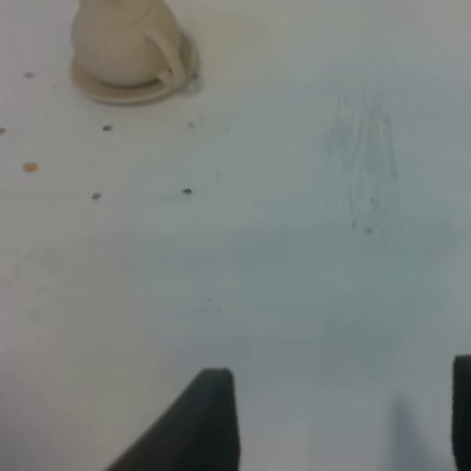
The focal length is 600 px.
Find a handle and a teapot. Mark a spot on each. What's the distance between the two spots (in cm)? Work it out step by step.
Handle: pixel (173, 76), depth ~ 50.1 cm
Teapot: pixel (125, 39), depth ~ 47.2 cm
Gap in the image plane ~ 3.6 cm
Depth gap = 50.1 - 47.2 = 2.9 cm
Total distance = sqrt(gap in the image plane**2 + depth gap**2) = sqrt(3.6**2 + 2.9**2) = 4.6 cm
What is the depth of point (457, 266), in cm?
41.7
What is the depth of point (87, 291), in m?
0.41
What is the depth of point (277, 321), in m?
0.39
